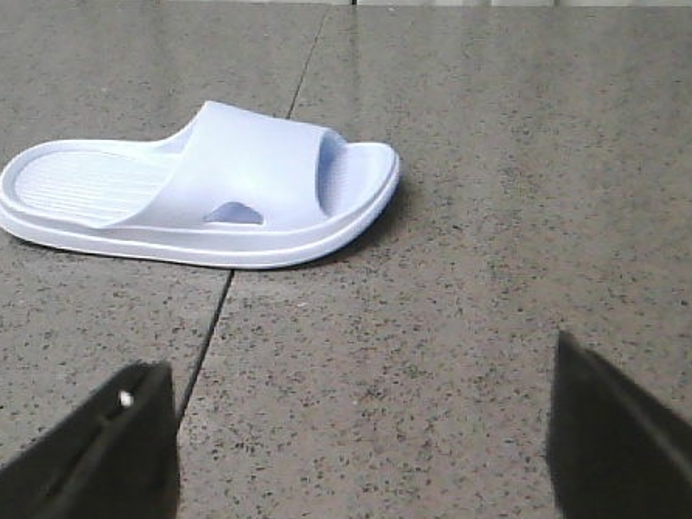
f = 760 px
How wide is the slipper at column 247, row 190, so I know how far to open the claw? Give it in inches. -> I'd put it at 3.7 in.
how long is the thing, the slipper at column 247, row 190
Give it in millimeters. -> Around 229 mm, longest side.
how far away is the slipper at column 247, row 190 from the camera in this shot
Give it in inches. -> I'd estimate 16.4 in.
